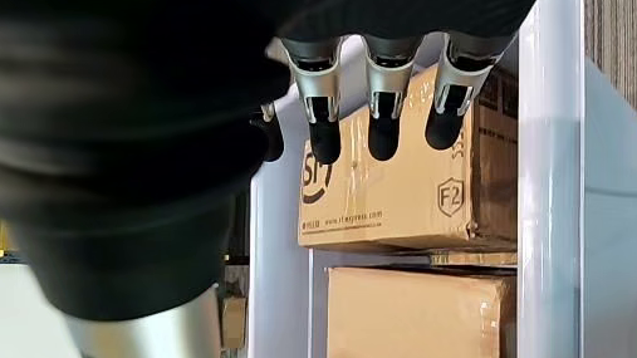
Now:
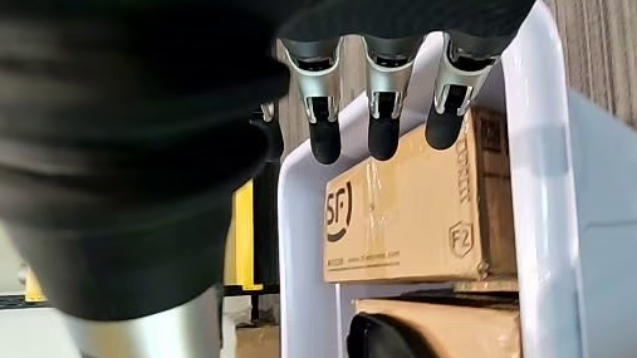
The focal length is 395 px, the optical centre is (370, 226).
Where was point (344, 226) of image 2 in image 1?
[323, 187]
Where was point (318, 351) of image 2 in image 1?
[286, 318]
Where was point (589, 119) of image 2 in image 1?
[593, 79]
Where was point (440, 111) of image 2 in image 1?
on the gripper
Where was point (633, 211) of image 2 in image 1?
[624, 182]
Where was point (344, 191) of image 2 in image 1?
hidden
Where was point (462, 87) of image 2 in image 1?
on the gripper
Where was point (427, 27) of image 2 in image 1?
on the gripper
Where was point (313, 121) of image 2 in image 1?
on the gripper
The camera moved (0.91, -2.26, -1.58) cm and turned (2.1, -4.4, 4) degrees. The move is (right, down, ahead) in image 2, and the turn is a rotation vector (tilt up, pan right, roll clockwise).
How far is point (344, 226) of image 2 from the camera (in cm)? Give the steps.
Same point in image 1: (323, 187)
Lens distortion: small
Without the rotation = (323, 187) rotated by (-2.1, 4.4, -4) degrees = (352, 204)
Disparity in y = 204 - 226 = -22 px
Pixels from centre = 204 - 226 = -22 px
Depth = (focal length * move down - pixels from centre * move ahead) / disparity = (395 * (-2.26) - (-22) * (-1.58)) / (-22) = (-892.7 - 34.76) / (-22) = -927.46 / (-22) = 42.2 cm
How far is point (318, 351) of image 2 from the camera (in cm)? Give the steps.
Same point in image 1: (286, 318)
Lens distortion: small
Without the rotation = (286, 318) rotated by (-2.1, 4.4, -4) degrees = (324, 337)
Disparity in y = 337 - 351 = -14 px
Pixels from centre = 337 - 226 = 111 px
Depth = (focal length * move down - pixels from centre * move ahead) / disparity = (395 * (-2.26) - 111 * (-1.58)) / (-14) = (-892.7 - (-175.38)) / (-14) = -717.32 / (-14) = 51.2 cm
